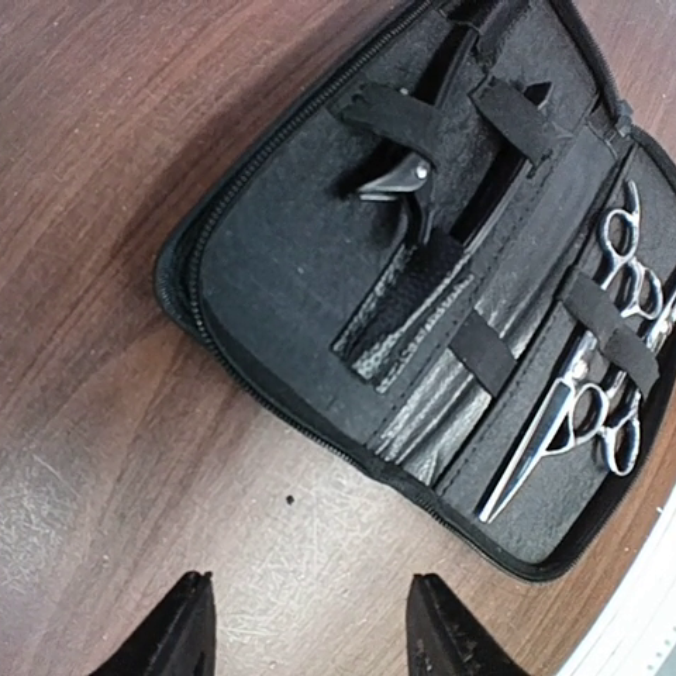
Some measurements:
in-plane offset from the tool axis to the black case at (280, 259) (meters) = left 0.01, up 0.05
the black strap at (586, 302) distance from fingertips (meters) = 0.16
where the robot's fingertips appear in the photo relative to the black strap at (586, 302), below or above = below
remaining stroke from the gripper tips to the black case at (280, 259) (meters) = 0.08
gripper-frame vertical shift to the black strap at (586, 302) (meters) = up 0.03
